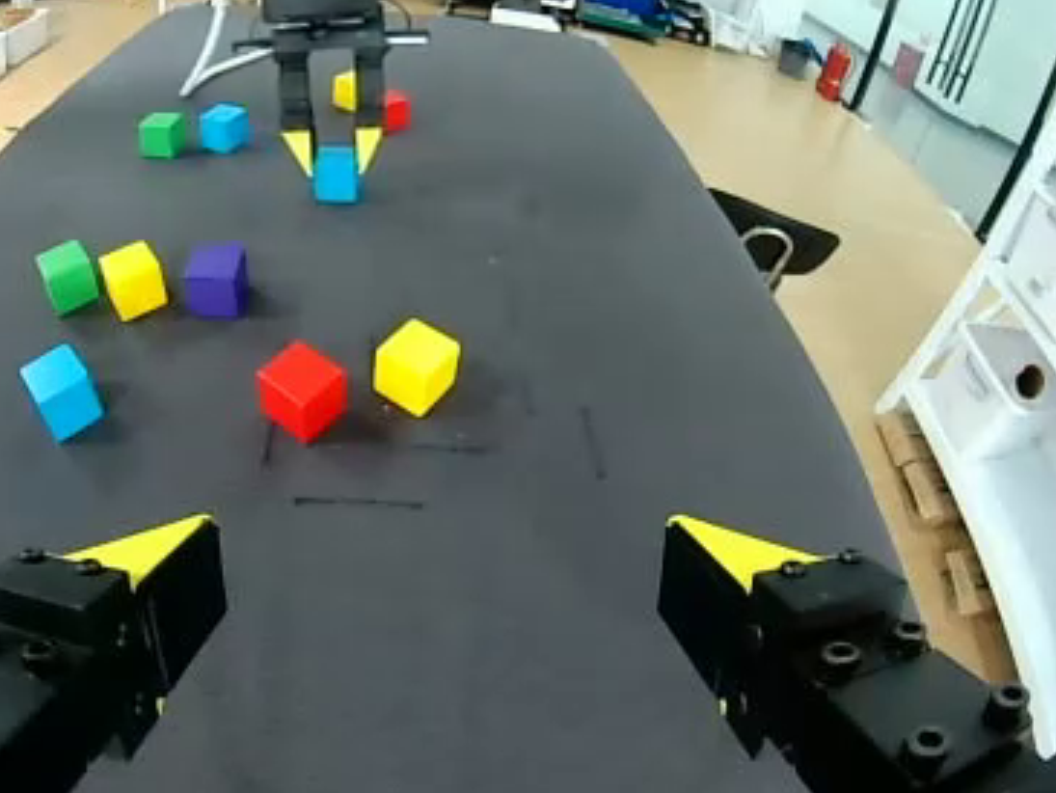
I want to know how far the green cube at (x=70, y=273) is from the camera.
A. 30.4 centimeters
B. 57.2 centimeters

A.

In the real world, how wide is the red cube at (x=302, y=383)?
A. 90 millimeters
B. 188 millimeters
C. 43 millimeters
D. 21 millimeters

C.

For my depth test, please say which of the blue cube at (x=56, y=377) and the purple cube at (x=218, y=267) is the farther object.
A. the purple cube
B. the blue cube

A.

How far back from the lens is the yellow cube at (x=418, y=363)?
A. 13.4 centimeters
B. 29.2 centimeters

B.

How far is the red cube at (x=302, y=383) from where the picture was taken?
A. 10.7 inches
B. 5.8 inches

A.

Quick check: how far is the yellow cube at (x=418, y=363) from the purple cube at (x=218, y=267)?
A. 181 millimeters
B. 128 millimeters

B.

